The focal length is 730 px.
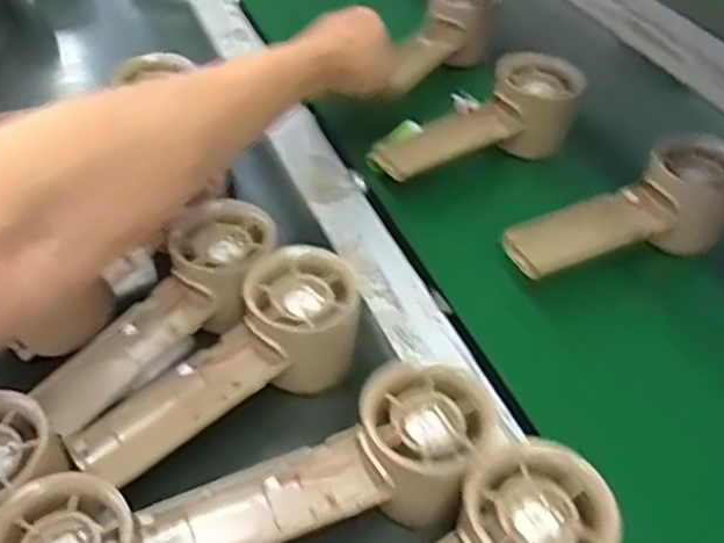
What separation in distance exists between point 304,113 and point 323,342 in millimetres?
279

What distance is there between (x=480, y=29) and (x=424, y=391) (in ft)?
1.25

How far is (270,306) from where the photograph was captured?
1.200 ft

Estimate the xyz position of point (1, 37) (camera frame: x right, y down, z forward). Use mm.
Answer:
(-383, -249, 753)

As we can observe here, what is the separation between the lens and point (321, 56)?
43.8 centimetres

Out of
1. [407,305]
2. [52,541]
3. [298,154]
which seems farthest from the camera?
[298,154]

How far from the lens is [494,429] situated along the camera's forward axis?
312mm

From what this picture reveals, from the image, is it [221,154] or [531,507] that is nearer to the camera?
[531,507]

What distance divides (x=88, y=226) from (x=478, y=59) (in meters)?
0.42

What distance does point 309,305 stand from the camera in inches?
14.57

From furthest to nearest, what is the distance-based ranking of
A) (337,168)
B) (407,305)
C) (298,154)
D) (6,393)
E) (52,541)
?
(298,154) > (337,168) > (407,305) > (6,393) > (52,541)

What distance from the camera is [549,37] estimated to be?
1403 mm

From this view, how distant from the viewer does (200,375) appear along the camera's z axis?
0.36 metres

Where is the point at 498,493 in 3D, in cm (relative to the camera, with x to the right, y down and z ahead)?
(5.5, 9.0, 29.8)

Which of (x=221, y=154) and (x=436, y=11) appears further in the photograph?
(x=436, y=11)

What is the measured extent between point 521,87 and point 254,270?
0.26 m

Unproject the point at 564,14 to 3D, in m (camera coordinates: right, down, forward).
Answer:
(0.374, -0.477, 1.376)

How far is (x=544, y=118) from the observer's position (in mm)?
521

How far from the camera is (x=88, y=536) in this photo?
28.1 cm

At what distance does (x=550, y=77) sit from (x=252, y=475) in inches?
14.25

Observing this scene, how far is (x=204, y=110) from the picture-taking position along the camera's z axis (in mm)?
345

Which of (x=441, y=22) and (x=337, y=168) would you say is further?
(x=441, y=22)

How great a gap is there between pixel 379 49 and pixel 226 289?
216 millimetres
